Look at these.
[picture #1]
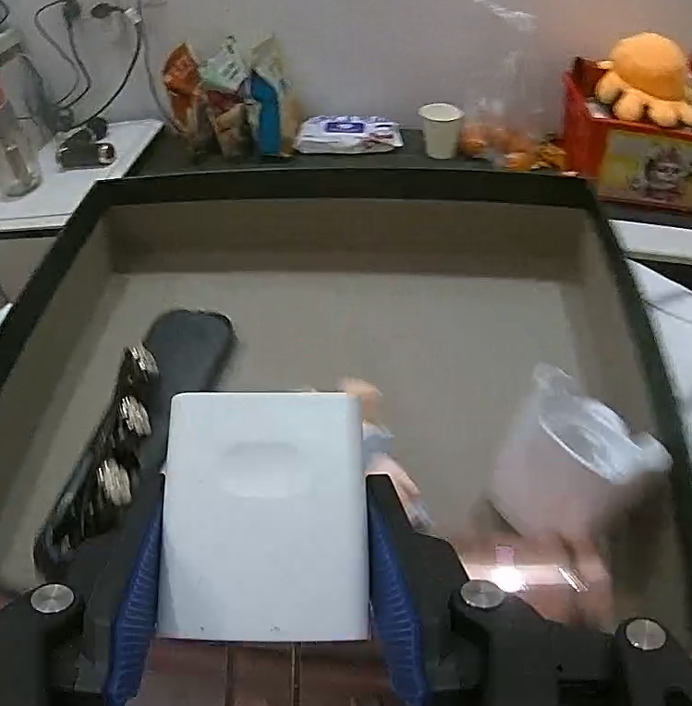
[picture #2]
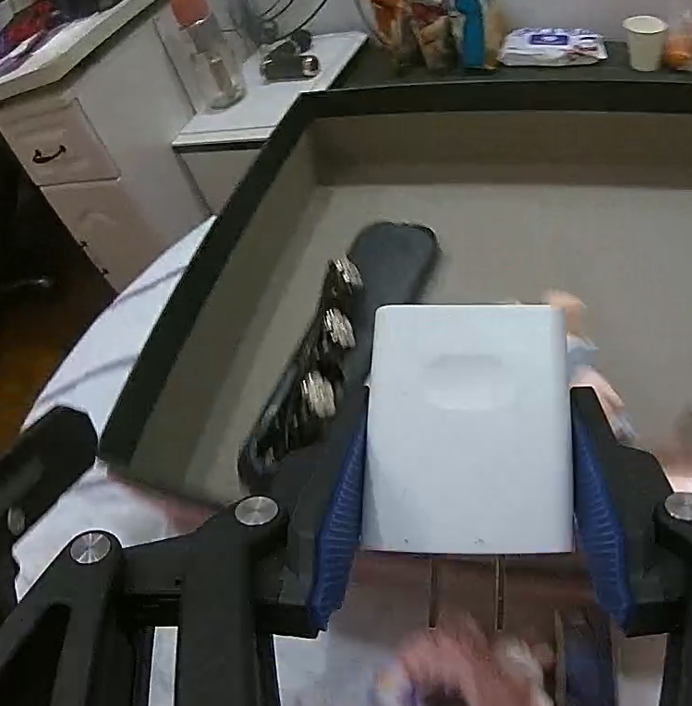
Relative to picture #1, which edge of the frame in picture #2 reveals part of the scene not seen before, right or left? left
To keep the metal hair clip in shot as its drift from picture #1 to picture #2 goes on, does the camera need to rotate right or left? right
